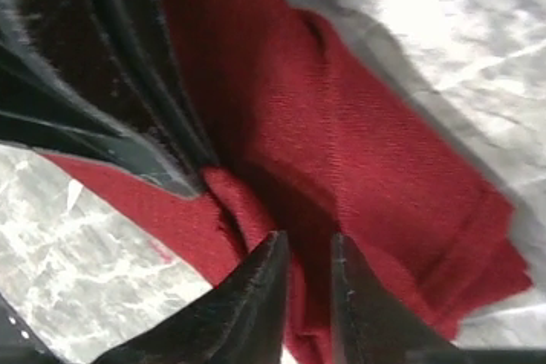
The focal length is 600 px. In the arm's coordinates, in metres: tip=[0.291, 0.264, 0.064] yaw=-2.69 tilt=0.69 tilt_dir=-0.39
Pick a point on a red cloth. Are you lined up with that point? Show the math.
Red cloth: pixel (325, 155)
Where the gripper would land if it went straight down: (368, 198)
Offset right in the image ≈ -0.016 m
Offset up in the image ≈ 0.011 m
Image right, in the arm's axes = (cos(yaw), sin(yaw)) = (cos(-2.69), sin(-2.69)) = (-0.900, -0.436)
Image up, in the arm's axes = (-sin(yaw), cos(yaw)) = (0.436, -0.900)
Move = offset right × image right + offset up × image up = -0.016 × (-0.900, -0.436) + 0.011 × (0.436, -0.900) = (0.019, -0.003) m
Target = tip + move = (0.291, 0.264) + (0.019, -0.003) = (0.310, 0.261) m
Distance to move = √(0.019² + (-0.003)²) = 0.019 m
Lined up (within 0.02 m)? 0.019 < 0.02, so yes
